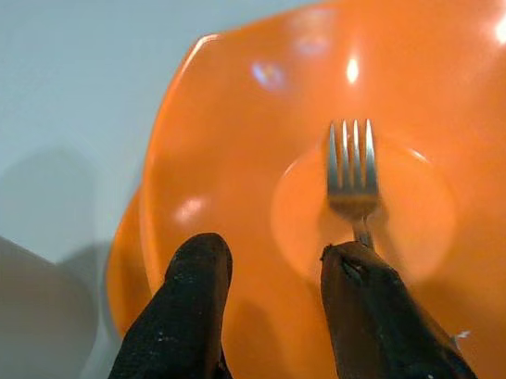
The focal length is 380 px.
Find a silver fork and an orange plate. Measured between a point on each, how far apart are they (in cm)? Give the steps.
Silver fork: at (353, 192), depth ≈ 18.7 cm
Orange plate: at (454, 215), depth ≈ 18.0 cm
Difference in the image plane ≈ 4.8 cm
Depth difference = 18.7 - 18.0 = 0.7 cm
Total distance = √(difference in the image plane² + depth difference²) = √(4.8² + 0.7²) = 4.9 cm
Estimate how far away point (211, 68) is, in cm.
17.3
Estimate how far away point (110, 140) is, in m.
0.263
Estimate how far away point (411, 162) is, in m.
0.191
